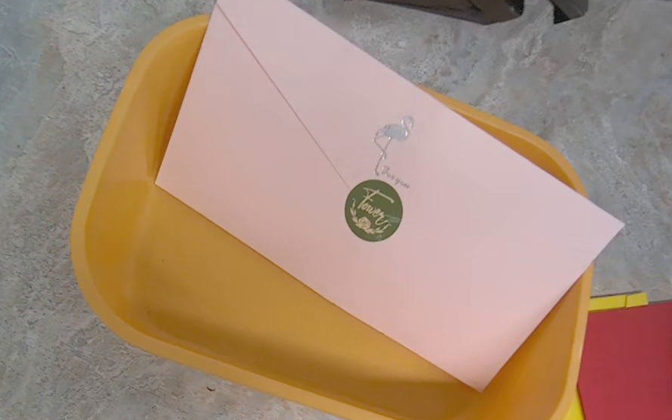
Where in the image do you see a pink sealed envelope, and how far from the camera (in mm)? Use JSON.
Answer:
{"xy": [387, 201], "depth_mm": 267}

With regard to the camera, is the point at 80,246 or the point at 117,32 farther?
the point at 117,32

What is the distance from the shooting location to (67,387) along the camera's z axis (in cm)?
24.1

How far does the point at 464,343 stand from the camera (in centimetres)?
28.2

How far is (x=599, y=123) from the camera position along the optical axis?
38.0 cm

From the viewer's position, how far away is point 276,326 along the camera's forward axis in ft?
0.908

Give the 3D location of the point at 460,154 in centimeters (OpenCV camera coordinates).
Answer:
(5.9, -2.3, 25.8)

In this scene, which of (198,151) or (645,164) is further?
(645,164)

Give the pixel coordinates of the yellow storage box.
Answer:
(309,388)

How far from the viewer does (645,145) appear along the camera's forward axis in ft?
1.257

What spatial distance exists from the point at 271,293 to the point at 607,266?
22.2 cm

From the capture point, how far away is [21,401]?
234 mm

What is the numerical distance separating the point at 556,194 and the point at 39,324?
26.6 centimetres

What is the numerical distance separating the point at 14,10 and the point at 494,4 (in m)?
0.262

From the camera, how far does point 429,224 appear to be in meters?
0.267

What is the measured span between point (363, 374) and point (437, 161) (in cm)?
11.4

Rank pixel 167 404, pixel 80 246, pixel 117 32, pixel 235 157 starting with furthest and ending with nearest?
pixel 117 32, pixel 235 157, pixel 167 404, pixel 80 246

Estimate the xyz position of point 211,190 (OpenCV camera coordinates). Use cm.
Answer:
(-6.9, -0.8, 28.3)

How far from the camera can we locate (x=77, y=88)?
0.300m
